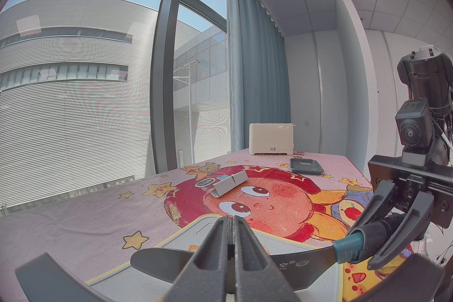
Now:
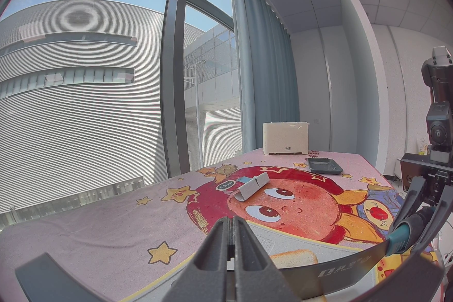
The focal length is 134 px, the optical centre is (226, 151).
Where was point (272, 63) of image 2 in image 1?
[264, 65]
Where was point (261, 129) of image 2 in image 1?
[248, 130]
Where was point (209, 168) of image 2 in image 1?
[192, 166]
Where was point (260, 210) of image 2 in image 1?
[232, 206]
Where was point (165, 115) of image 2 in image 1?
[155, 113]
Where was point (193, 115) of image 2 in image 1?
[185, 115]
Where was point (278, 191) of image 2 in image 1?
[254, 189]
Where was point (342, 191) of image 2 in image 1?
[319, 191]
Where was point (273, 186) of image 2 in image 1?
[251, 184]
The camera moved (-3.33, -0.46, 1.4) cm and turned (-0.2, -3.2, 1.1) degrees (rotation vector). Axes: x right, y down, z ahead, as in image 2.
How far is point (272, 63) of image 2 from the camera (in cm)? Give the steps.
Match in image 1: (264, 65)
Lens distortion: too large to triangulate
Depth by eye: about 141.6 cm
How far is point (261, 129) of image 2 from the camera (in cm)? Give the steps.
Match in image 1: (248, 130)
Lens distortion: small
Without the rotation = (248, 130) rotated by (0.2, 3.2, -1.1) degrees = (255, 129)
Disparity in x = 255 - 261 = -6 px, too small to triangulate
Depth by eye: about 106.8 cm
